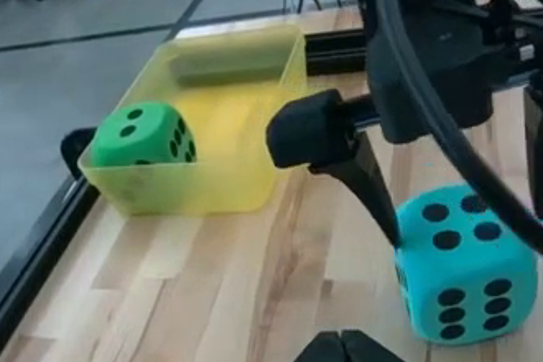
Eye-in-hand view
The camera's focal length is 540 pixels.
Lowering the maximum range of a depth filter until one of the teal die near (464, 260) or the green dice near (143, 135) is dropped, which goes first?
the green dice

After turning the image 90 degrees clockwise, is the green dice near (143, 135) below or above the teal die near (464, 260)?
above

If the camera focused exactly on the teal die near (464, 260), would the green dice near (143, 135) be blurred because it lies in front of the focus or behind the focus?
behind the focus

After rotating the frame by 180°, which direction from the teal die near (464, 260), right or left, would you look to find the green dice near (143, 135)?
right

